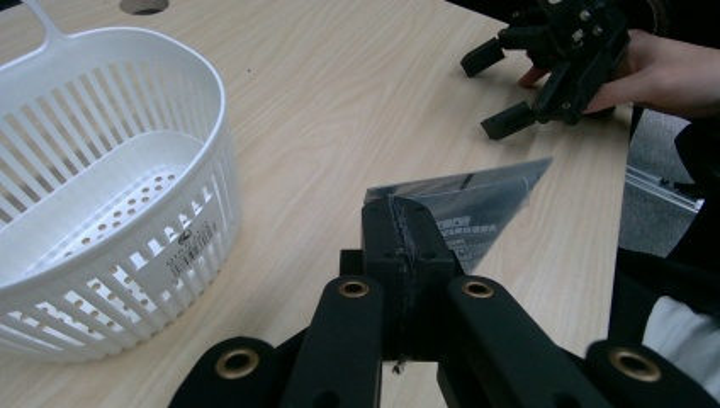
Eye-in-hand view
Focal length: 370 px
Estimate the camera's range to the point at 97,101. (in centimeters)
Roughly 21.4 centimeters.
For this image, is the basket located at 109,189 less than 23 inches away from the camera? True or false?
True.
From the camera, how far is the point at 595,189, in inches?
Roughly 12.3 inches.
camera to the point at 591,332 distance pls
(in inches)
Roughly 9.3 inches.
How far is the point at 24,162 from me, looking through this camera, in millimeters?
Roughly 196 millimeters.
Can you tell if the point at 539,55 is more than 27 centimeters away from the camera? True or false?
True.
